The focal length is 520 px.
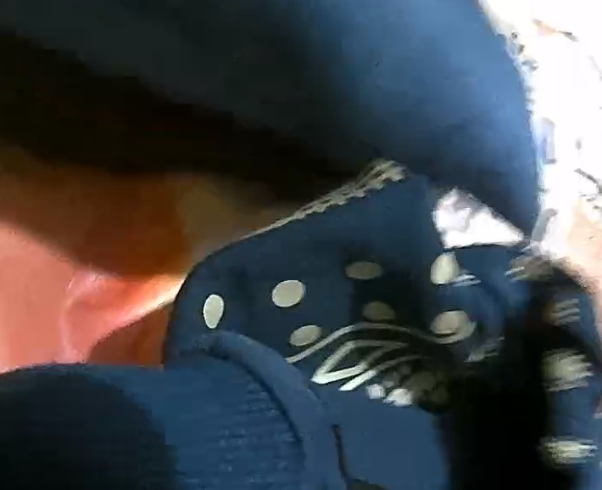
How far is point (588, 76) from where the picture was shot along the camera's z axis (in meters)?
0.55

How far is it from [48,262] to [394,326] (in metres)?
0.11

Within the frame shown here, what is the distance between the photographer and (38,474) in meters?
0.06

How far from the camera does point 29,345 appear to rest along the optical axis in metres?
0.14

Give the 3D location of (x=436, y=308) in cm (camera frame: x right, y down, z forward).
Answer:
(3.4, 1.5, 12.7)

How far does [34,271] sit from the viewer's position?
0.15 metres

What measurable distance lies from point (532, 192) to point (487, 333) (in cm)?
3.9

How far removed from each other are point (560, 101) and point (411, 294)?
513 mm

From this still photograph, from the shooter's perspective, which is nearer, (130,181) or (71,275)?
(71,275)

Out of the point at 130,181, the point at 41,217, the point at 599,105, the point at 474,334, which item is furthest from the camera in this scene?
the point at 599,105

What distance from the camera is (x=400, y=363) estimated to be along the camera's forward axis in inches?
5.21

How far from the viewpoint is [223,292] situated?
0.13 meters

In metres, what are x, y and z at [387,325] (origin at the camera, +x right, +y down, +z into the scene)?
(0.022, 0.020, 0.131)

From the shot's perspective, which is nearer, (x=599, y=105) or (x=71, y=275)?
(x=71, y=275)

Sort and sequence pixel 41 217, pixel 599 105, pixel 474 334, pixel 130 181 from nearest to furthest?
pixel 474 334 < pixel 41 217 < pixel 130 181 < pixel 599 105

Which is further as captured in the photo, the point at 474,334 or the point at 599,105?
the point at 599,105

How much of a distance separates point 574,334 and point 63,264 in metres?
0.15

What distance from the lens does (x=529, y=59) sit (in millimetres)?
500

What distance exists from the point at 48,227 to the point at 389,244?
0.349 ft

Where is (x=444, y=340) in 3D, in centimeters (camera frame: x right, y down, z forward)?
(3.7, 2.4, 13.0)

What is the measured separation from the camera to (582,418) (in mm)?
110

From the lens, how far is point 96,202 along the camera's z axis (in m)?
0.17
